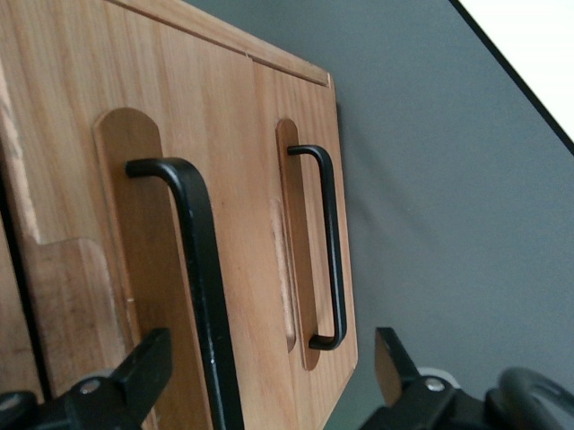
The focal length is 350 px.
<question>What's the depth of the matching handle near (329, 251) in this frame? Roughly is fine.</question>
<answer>Looks like 11 inches.</answer>
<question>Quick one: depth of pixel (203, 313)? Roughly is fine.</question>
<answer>I'd say 5 inches.</answer>
